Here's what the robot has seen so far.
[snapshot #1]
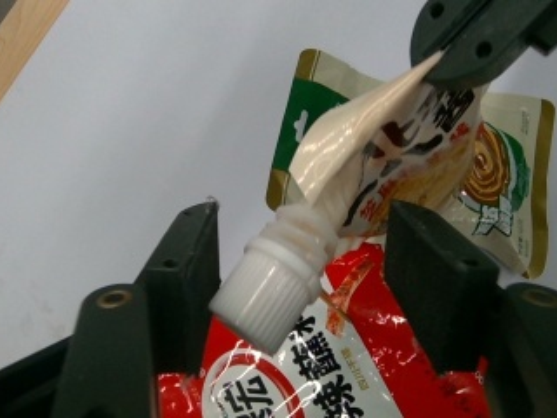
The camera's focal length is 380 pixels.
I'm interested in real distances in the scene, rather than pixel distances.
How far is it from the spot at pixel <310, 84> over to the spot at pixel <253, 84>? 6.2cm
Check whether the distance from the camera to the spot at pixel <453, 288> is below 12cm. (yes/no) yes
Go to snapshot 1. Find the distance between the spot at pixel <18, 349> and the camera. 28.3cm
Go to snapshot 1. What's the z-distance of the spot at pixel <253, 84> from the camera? 30.1cm
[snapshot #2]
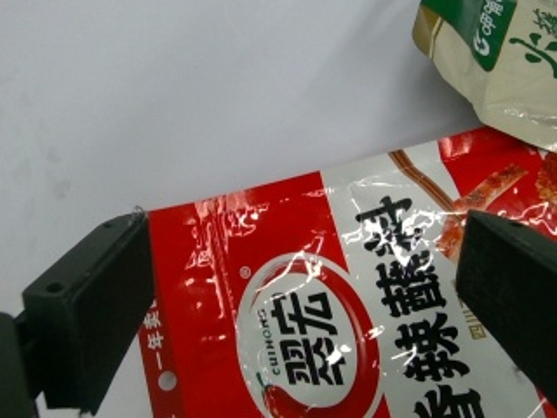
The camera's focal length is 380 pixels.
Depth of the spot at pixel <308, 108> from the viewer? 21.0cm
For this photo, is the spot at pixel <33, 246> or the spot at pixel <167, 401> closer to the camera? the spot at pixel <167, 401>
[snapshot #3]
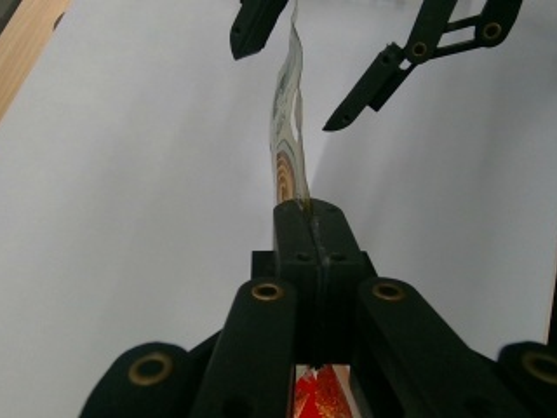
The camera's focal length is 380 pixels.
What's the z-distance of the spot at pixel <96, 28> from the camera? 38.4cm
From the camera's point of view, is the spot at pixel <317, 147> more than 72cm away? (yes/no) no
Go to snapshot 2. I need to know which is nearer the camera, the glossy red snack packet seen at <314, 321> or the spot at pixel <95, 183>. the glossy red snack packet seen at <314, 321>
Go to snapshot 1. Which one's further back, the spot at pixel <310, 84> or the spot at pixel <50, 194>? the spot at pixel <50, 194>
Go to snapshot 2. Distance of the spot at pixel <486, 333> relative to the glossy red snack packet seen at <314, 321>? 7.2cm
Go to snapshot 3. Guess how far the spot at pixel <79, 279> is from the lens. 30.5cm
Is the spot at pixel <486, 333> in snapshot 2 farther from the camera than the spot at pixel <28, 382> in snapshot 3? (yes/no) no
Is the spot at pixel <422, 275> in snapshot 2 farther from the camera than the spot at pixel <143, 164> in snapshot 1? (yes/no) no
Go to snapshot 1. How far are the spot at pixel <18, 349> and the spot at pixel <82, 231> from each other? 10.2cm
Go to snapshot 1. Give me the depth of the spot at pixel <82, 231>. 29.7cm
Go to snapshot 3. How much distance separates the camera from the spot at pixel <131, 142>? 33.9cm
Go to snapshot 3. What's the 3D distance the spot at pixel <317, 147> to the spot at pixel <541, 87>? 18.9cm
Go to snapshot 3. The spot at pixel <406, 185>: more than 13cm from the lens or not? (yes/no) yes
